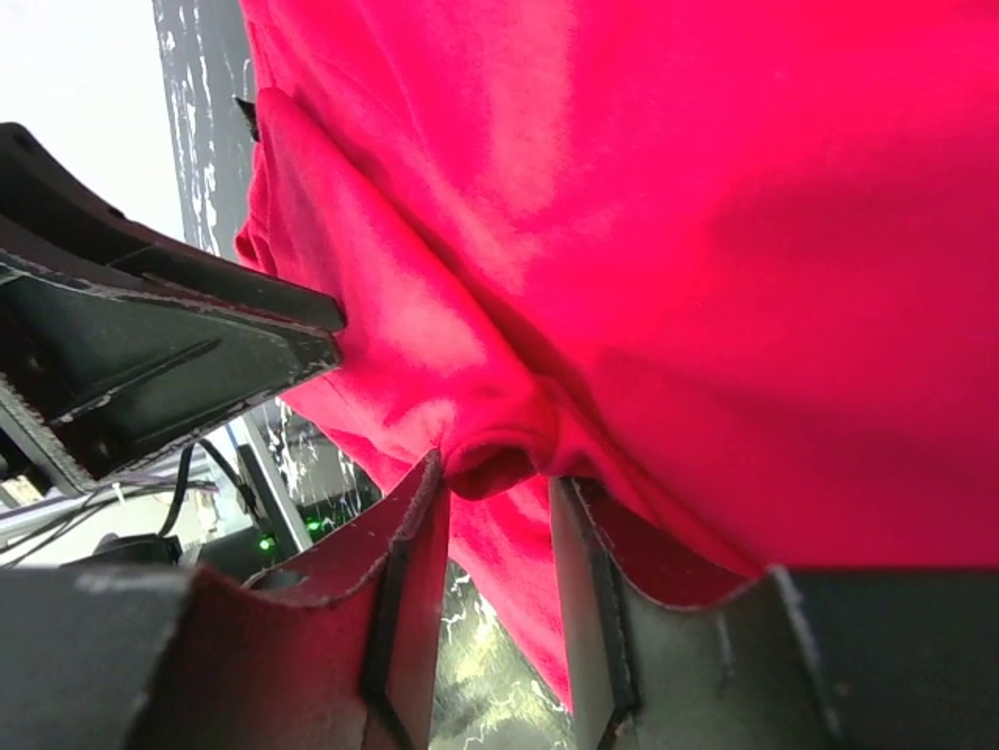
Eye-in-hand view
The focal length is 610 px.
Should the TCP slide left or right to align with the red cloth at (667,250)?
Right.
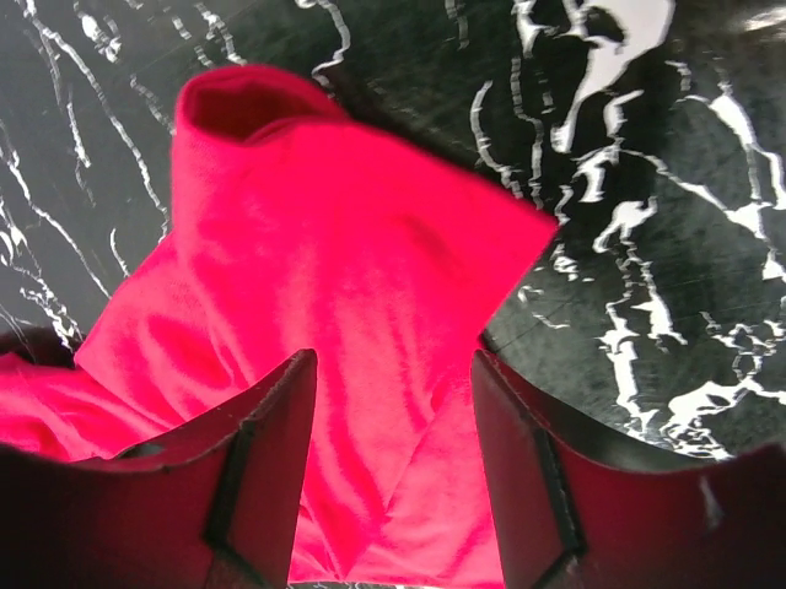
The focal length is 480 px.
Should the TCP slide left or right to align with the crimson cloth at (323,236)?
Left.
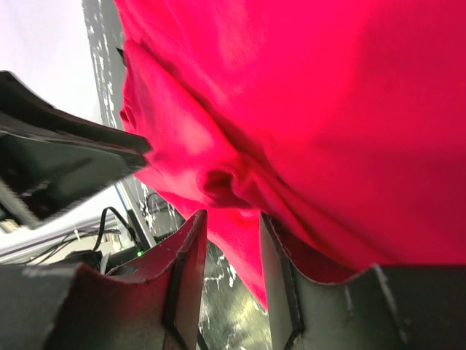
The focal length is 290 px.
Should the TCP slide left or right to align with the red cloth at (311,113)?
Right.
